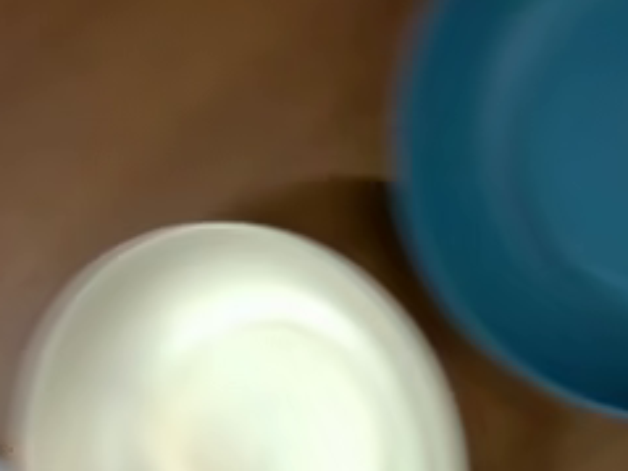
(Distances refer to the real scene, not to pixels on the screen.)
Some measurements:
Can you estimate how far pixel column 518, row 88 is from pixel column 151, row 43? 0.178 m
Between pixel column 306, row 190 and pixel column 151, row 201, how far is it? 0.080 m
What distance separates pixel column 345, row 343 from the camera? 0.372 m
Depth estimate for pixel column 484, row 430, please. 0.345 m
